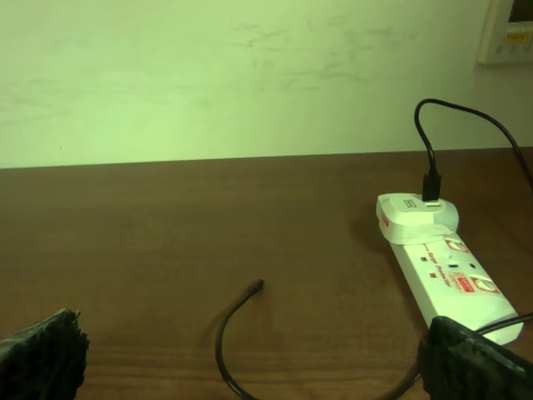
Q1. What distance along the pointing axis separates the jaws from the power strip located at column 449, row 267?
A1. 197 millimeters

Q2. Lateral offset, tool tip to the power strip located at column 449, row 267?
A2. right by 173 millimeters

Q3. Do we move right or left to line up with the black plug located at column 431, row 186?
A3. right

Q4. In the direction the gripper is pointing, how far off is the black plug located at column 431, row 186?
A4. 254 millimeters

